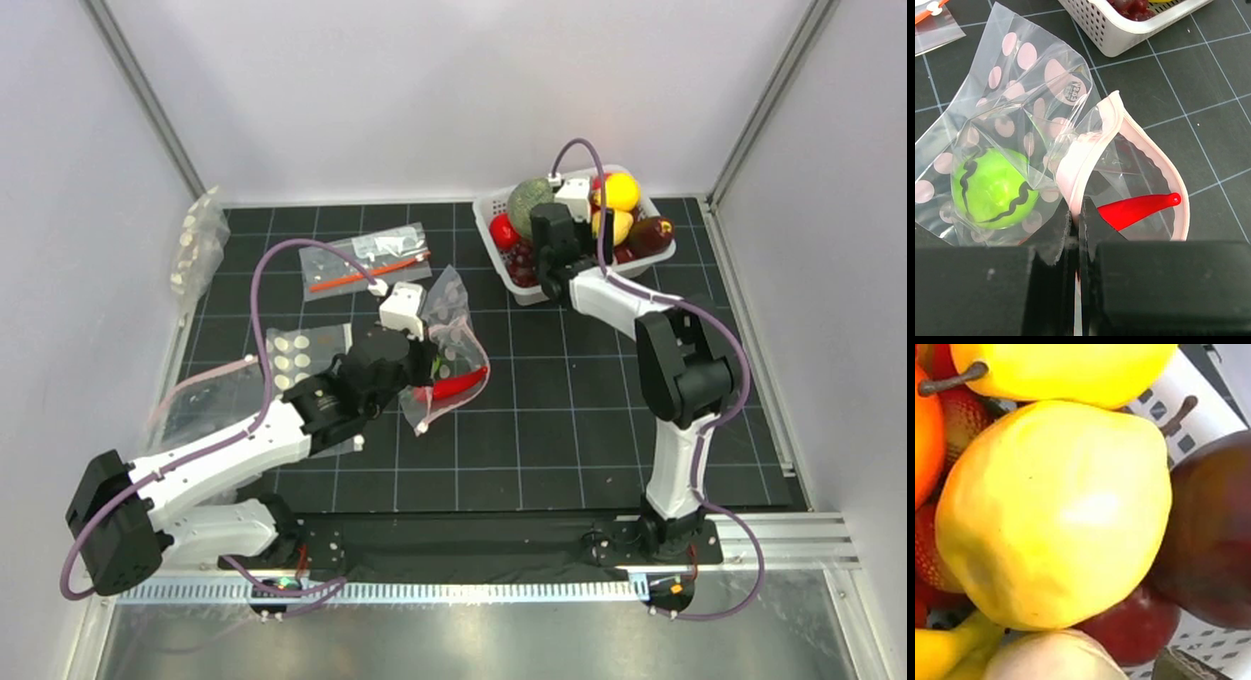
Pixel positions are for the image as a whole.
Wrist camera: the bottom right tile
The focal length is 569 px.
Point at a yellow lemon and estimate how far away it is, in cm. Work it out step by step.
Pixel: (1051, 512)
Opposite edges: (1027, 630), (1076, 404)
Apparent size = sqrt((1076 - 1027)^2 + (630 - 404)^2) = 231 px
Real size: about 7.4 cm
Depth = focal length * real size / apparent size = 569 * 7.4 / 231 = 18.2 cm
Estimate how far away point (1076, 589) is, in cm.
17.6
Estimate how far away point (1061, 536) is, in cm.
16.9
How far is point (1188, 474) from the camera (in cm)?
20.7
